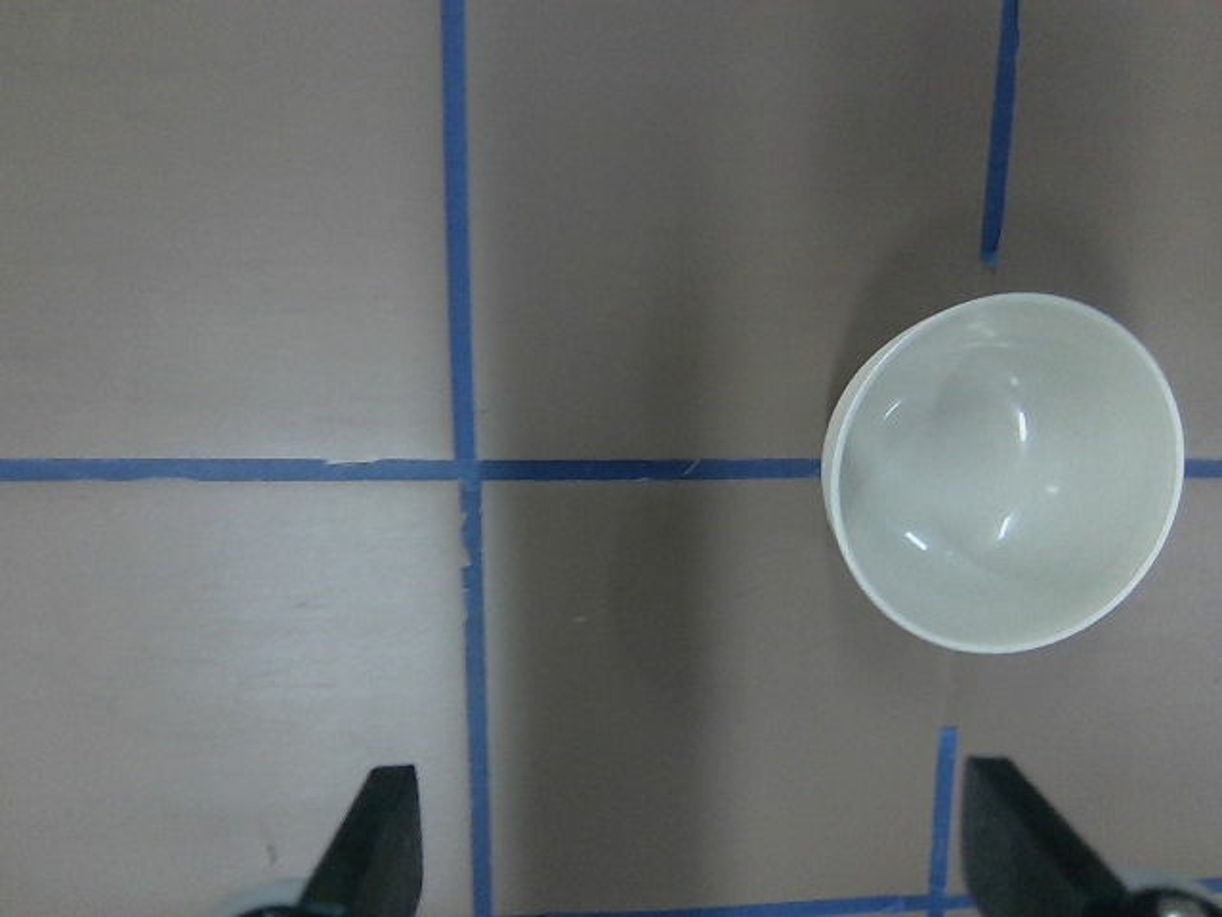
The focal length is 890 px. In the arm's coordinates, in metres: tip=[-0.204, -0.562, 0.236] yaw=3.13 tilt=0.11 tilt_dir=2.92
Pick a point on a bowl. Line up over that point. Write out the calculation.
Bowl: pixel (1003, 447)
Going straight down, the gripper lands at: (584, 509)
Gap right in the image ≈ 0.196 m
Gap up in the image ≈ 0.025 m
Image right, in the arm's axes = (cos(yaw), sin(yaw)) = (cos(3.13), sin(3.13)) = (-1.000, 0.012)
Image up, in the arm's axes = (-sin(yaw), cos(yaw)) = (-0.012, -1.000)
Move = gap right × image right + gap up × image up = 0.196 × (-1.000, 0.012) + 0.025 × (-0.012, -1.000) = (-0.196, -0.023) m
Goal = tip + move = (-0.204, -0.562) + (-0.196, -0.023) = (-0.400, -0.585) m
Length of the move = √((-0.196)² + (-0.023)²) = 0.197 m
Lined up already (within 0.02 m)? 0.197 ≥ 0.02, so no
